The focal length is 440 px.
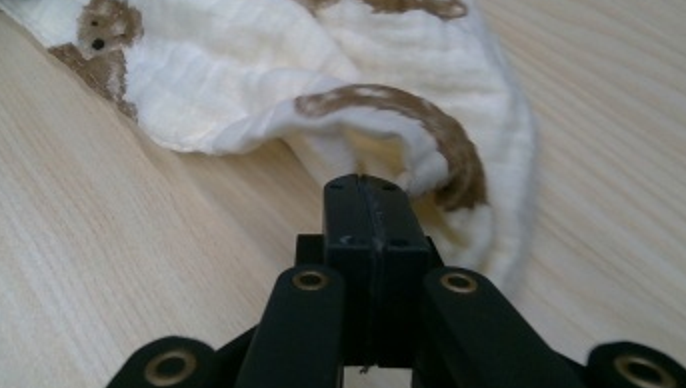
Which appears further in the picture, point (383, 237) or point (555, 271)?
point (555, 271)

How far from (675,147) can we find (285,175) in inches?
5.55

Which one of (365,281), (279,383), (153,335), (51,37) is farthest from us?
(51,37)

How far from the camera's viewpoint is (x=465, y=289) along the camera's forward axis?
70 millimetres

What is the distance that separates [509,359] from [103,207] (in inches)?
5.14

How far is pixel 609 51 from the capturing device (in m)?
0.181

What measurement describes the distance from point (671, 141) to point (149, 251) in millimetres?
187

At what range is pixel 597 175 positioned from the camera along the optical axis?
6.17 inches

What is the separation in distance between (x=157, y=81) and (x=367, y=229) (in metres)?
0.114

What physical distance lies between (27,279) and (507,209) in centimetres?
14.5

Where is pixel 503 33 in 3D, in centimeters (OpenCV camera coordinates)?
(6.6, -6.7, 18.3)

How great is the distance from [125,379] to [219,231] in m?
0.087

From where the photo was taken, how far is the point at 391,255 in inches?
2.89

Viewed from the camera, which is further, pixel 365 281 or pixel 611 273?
pixel 611 273

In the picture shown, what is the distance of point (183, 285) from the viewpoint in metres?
0.130

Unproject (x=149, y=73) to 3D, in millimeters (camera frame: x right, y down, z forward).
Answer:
(-73, -45, 156)

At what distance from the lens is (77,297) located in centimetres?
12.6

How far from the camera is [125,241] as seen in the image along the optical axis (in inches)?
5.30

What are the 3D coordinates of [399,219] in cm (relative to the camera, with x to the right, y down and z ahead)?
(1.0, 0.5, 8.2)

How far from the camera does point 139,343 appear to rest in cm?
12.3

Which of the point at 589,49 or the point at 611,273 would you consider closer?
the point at 611,273

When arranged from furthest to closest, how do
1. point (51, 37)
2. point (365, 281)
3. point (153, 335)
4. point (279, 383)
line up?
point (51, 37)
point (153, 335)
point (365, 281)
point (279, 383)

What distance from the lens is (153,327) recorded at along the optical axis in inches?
4.91
